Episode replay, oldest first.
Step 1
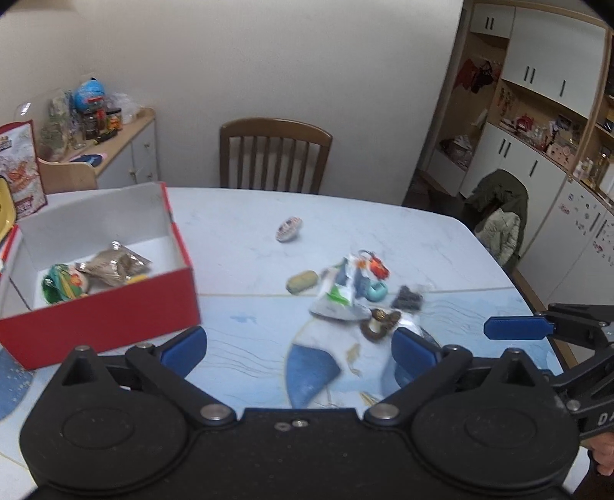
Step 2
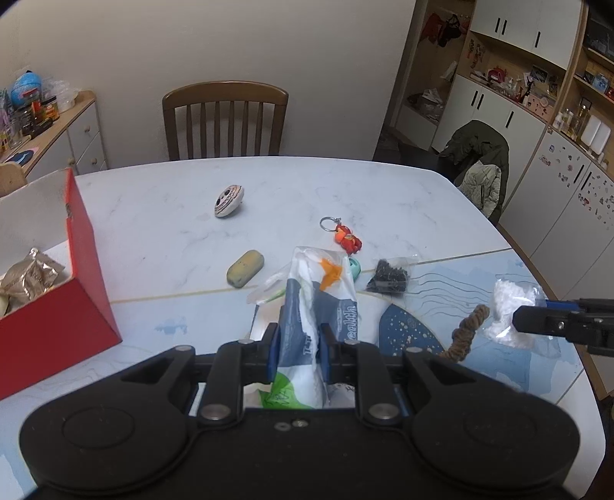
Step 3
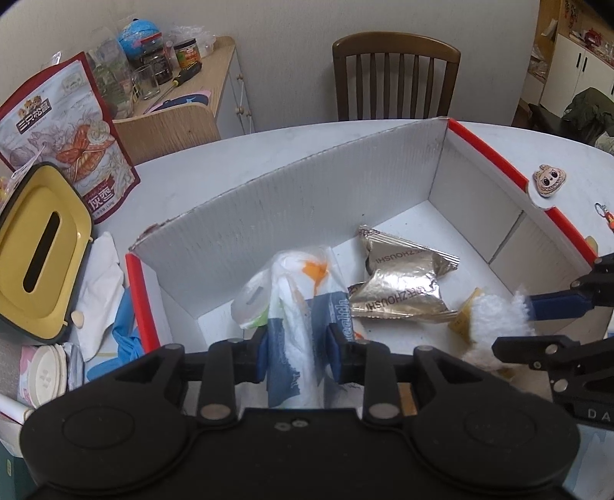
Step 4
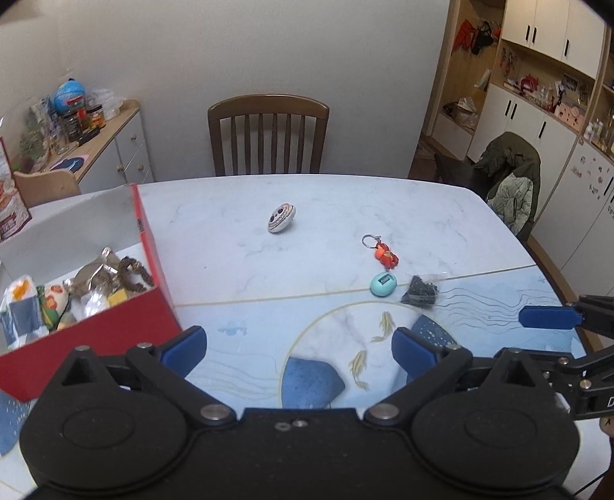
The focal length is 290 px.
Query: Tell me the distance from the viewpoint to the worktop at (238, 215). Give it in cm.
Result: 48.7 centimeters.
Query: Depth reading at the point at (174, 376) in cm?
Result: It's 7.7 centimeters away.
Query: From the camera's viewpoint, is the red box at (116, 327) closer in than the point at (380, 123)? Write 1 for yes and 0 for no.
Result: 1
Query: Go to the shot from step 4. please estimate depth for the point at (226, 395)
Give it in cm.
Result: Somewhere near 28.3 centimeters.
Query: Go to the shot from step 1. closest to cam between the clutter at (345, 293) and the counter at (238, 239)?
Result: The clutter sits closer.
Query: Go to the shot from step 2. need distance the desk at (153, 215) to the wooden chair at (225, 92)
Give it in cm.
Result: Straight line: 73.3 centimeters.
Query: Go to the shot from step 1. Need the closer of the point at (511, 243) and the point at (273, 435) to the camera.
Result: It's the point at (273, 435).
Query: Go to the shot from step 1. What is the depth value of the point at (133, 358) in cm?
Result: The point at (133, 358) sits about 8.4 centimeters away.
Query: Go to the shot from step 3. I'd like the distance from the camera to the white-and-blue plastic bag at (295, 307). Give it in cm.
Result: It's about 14.2 centimeters away.
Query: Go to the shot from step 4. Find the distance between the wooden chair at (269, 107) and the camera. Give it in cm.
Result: About 96.7 centimeters from the camera.
